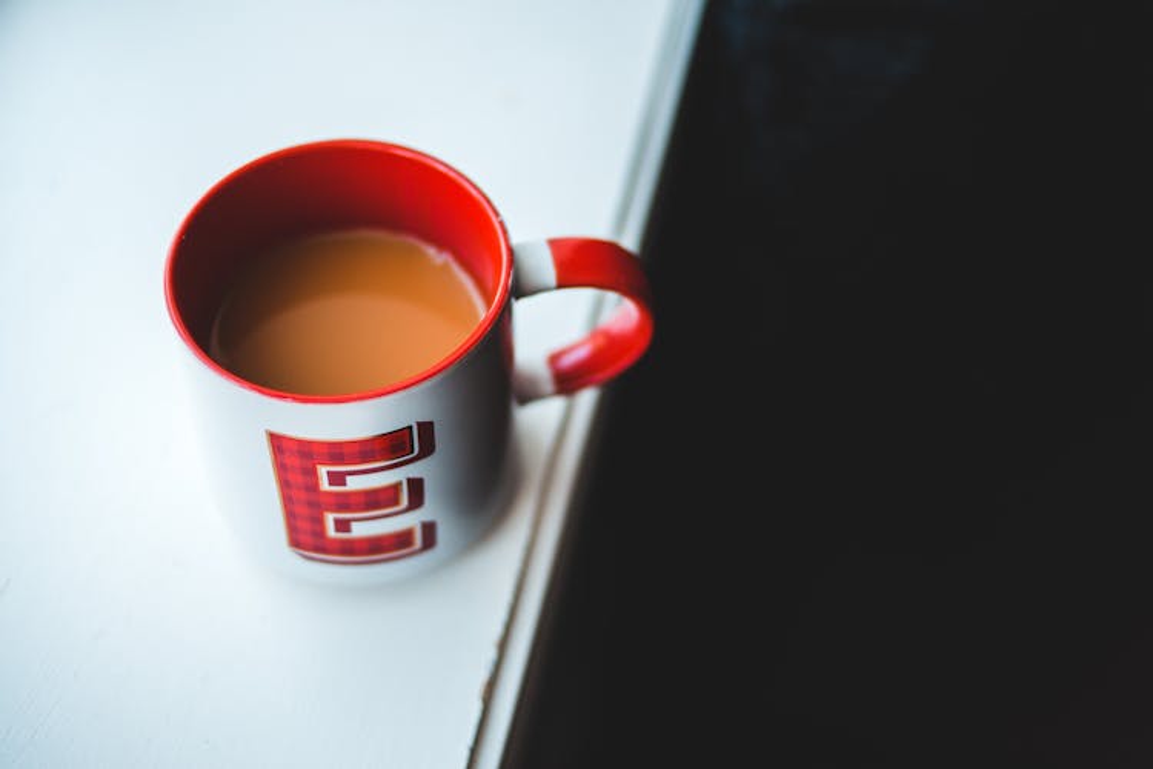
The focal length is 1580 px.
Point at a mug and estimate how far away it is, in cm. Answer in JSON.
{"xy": [414, 425], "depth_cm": 36.1}
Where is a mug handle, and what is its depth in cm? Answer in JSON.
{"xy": [603, 337], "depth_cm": 42.0}
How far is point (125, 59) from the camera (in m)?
0.518
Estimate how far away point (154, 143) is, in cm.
49.7
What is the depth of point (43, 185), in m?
0.482
